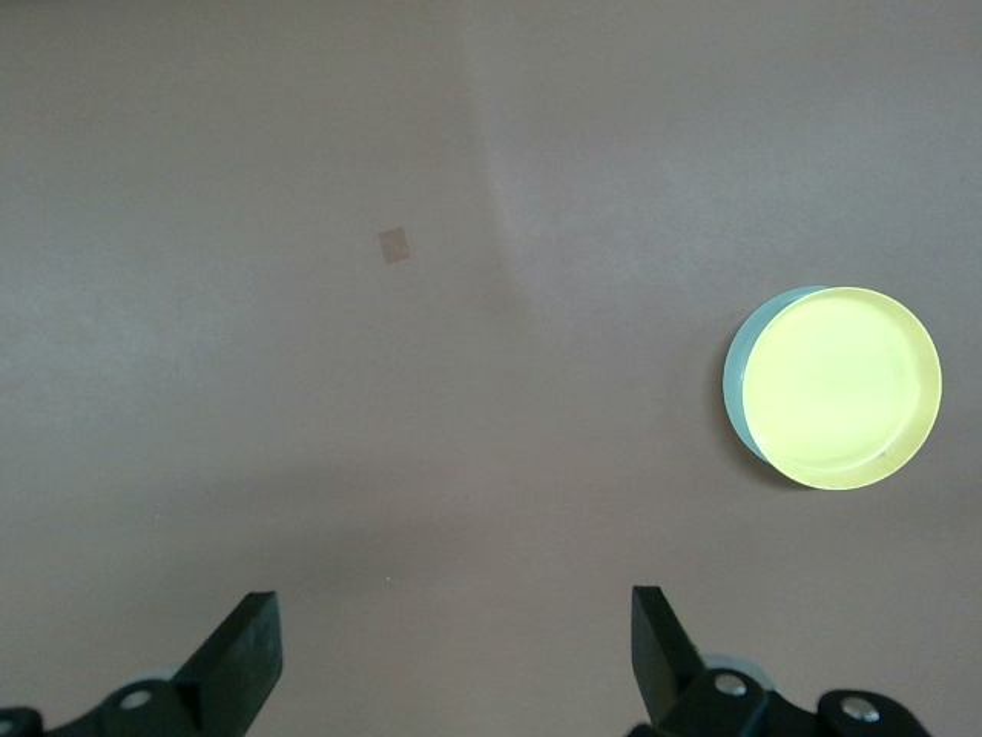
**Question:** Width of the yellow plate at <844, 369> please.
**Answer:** Close to 17.2cm.

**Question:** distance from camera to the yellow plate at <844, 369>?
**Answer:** It's roughly 55.6cm from the lens.

